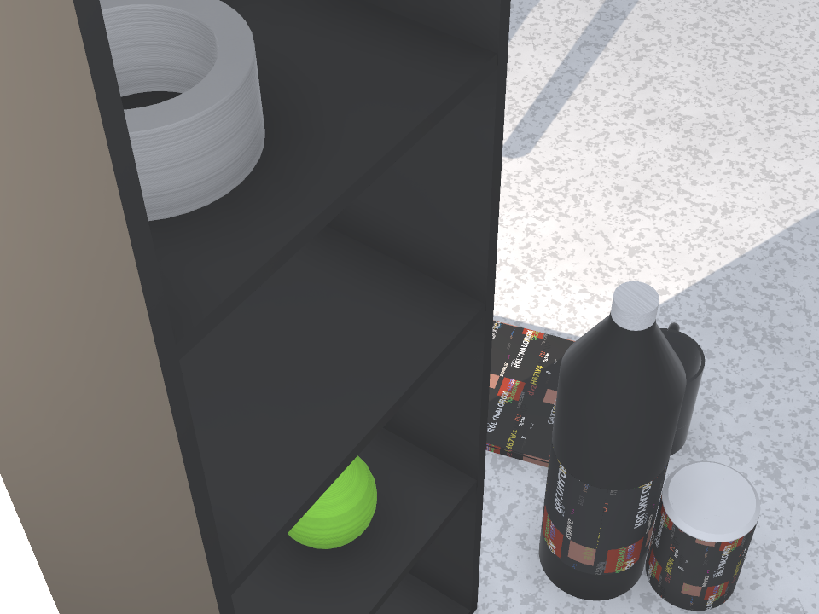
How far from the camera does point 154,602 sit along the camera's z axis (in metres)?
0.672

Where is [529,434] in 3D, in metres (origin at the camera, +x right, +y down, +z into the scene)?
(0.107, 0.114, 1.127)

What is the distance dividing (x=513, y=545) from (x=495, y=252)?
410 millimetres

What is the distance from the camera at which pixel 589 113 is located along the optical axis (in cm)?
145.4

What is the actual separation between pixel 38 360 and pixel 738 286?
863 millimetres

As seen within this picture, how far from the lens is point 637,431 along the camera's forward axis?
2.819ft

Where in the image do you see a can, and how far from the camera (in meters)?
(701,535), 0.937 meters

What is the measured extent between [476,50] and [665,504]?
0.467 m

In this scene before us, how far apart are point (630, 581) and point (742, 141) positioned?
23.74 inches

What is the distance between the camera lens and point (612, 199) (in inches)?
53.26

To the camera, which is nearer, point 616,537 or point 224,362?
point 224,362

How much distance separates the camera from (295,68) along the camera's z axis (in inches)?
23.96

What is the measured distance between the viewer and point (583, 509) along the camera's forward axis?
0.936 m

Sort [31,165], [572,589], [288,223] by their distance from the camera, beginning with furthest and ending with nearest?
[572,589]
[288,223]
[31,165]

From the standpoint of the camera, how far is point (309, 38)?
62.5 centimetres

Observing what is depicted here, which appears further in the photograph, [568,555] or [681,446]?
[681,446]

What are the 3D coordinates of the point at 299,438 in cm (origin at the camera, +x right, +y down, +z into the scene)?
(-5.9, 7.1, 67.9)

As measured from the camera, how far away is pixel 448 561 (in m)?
0.977
